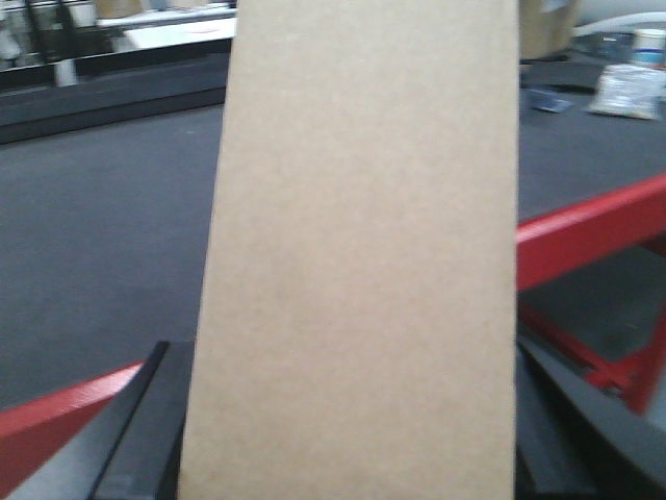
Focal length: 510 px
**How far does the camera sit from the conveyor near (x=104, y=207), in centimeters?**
about 80.0 cm

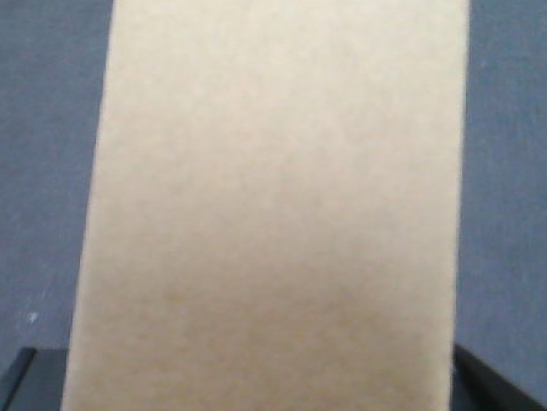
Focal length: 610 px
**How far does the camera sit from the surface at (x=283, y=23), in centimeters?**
about 7.9 cm

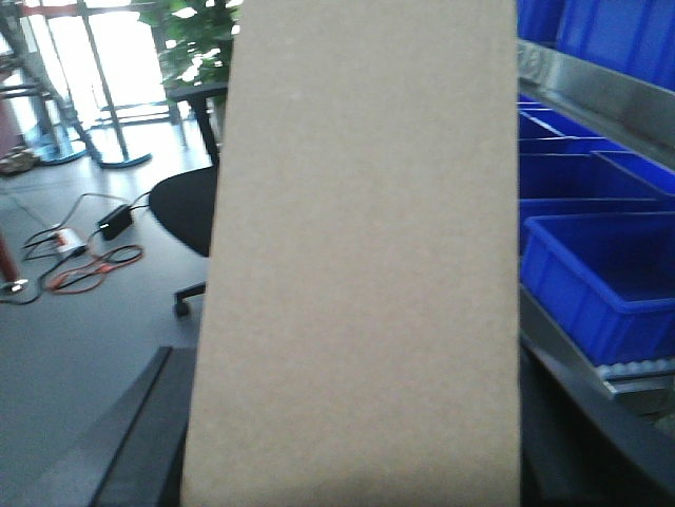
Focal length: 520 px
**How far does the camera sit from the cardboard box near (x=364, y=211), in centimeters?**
about 7.9 cm

